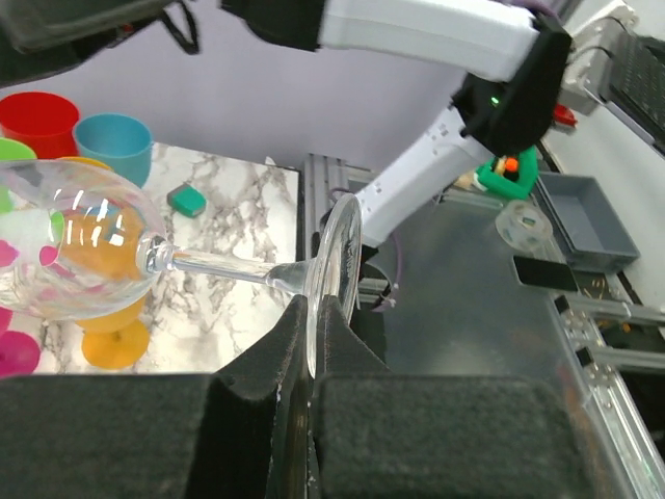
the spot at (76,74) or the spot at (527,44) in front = spot at (527,44)
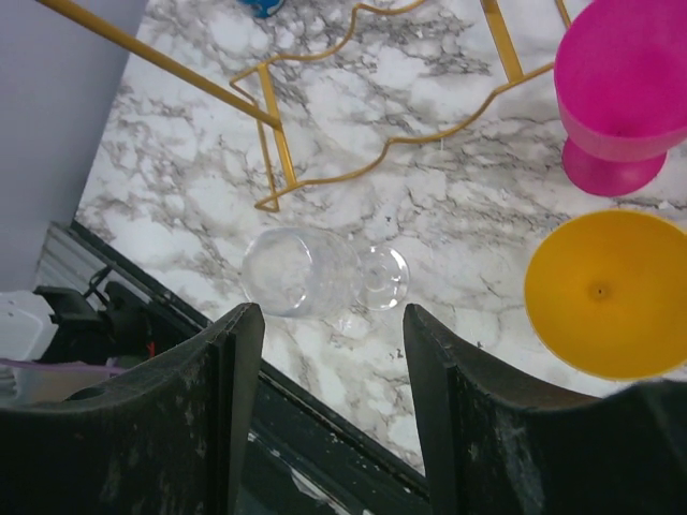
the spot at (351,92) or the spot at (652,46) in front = spot at (652,46)
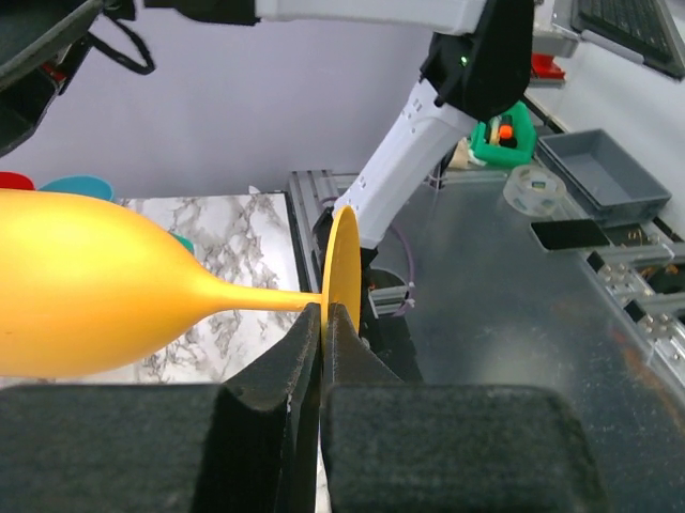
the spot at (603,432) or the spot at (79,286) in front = spot at (79,286)
